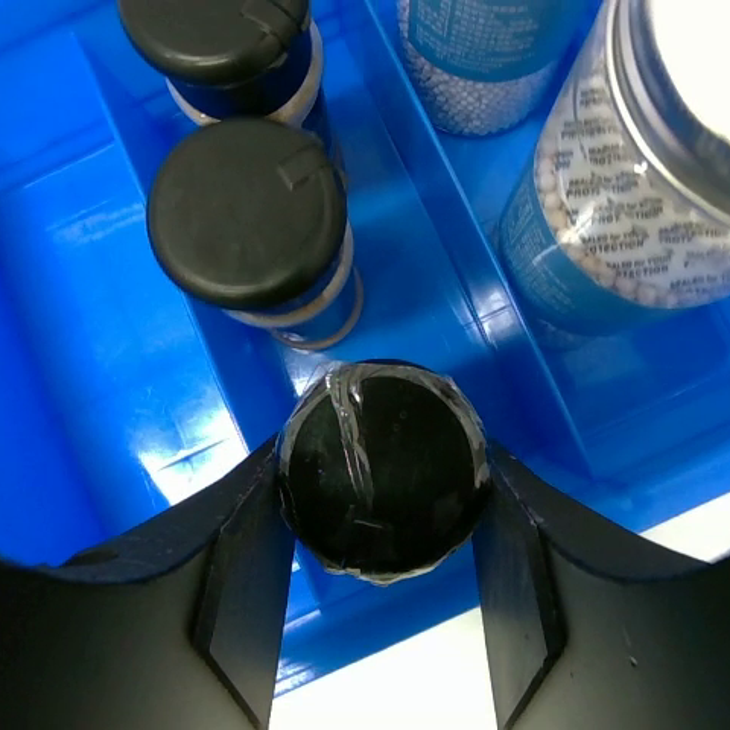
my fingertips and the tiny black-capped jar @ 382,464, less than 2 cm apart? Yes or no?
no
